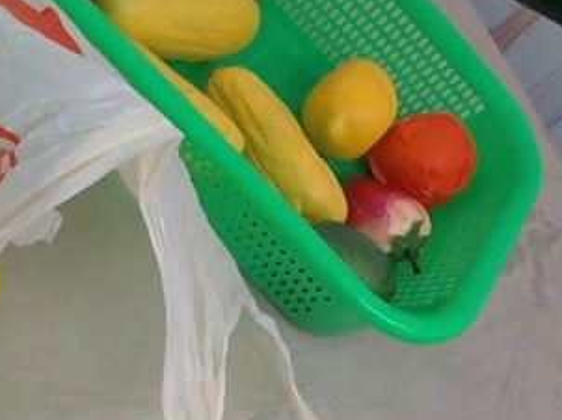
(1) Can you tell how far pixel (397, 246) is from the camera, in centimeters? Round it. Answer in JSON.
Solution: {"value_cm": 47}
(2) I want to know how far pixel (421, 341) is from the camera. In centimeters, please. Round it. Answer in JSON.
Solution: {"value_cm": 38}
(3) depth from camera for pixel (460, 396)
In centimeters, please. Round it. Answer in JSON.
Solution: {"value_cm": 50}
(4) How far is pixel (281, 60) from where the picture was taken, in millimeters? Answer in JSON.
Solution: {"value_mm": 566}
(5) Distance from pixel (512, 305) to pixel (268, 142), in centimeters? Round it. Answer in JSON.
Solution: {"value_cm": 27}
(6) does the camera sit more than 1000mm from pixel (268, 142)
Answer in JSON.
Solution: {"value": false}
